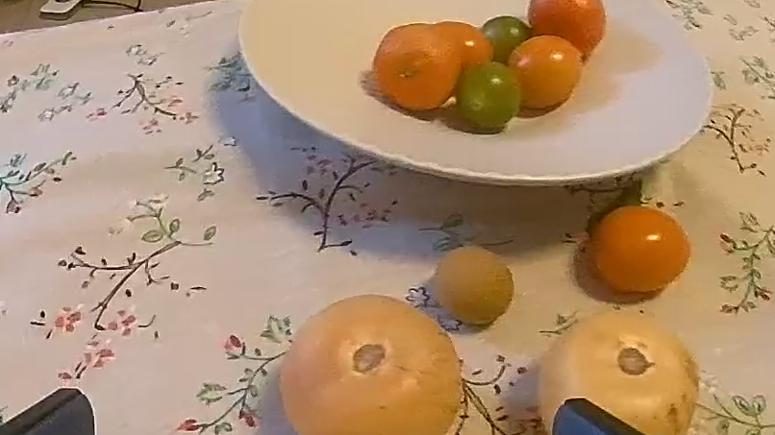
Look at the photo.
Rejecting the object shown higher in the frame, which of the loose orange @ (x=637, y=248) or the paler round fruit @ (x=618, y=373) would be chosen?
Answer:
the paler round fruit
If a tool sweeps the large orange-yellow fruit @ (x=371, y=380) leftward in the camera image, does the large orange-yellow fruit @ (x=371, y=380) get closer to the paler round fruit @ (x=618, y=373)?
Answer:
no
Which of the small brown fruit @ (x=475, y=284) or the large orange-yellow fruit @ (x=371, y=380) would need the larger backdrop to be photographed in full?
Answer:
the large orange-yellow fruit
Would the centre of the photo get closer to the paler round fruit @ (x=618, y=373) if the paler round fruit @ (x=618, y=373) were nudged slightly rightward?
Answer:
no
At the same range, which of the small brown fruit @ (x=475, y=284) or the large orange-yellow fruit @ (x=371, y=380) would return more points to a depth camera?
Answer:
the large orange-yellow fruit
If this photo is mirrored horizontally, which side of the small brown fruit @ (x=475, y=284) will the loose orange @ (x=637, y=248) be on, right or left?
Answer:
left
